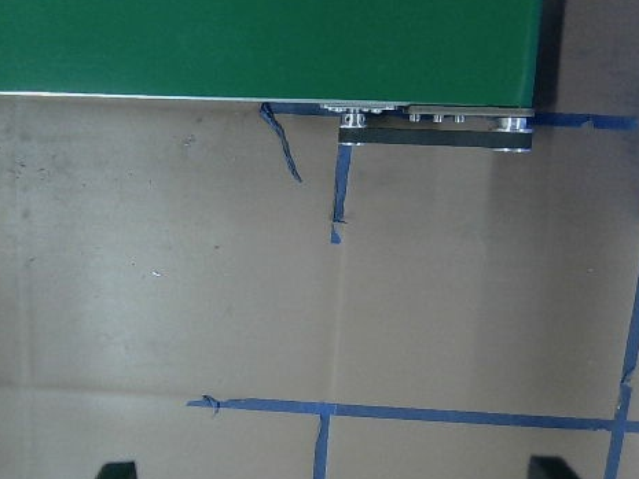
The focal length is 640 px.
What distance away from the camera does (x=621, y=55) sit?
47.6cm

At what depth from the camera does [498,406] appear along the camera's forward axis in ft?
1.72

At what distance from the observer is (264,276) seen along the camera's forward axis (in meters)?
0.50

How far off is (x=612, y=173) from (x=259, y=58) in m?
0.28

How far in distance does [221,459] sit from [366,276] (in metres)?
0.20

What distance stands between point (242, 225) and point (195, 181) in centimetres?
4.9

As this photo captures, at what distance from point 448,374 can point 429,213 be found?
0.13 metres

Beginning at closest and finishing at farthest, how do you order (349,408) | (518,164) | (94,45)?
(94,45), (518,164), (349,408)

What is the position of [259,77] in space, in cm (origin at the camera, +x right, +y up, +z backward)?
(-3.8, 10.2, -40.2)

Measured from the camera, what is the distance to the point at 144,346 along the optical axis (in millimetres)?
510

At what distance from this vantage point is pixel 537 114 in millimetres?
482

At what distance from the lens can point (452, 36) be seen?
40.1cm

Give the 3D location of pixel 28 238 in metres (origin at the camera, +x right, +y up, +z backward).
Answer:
(-0.230, 0.001, -0.492)

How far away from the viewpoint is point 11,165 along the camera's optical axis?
1.578 ft

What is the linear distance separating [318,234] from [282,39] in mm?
156

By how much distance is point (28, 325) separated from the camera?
1.658ft

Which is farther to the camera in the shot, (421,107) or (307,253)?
(307,253)

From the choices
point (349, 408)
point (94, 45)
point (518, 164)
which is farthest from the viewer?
point (349, 408)

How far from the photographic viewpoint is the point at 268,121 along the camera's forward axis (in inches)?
18.86

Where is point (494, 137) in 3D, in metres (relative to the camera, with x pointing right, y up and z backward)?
(0.110, 0.064, -0.413)

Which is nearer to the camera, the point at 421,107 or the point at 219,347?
the point at 421,107

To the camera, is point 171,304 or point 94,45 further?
point 171,304

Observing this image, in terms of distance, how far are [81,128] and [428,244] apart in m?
0.28
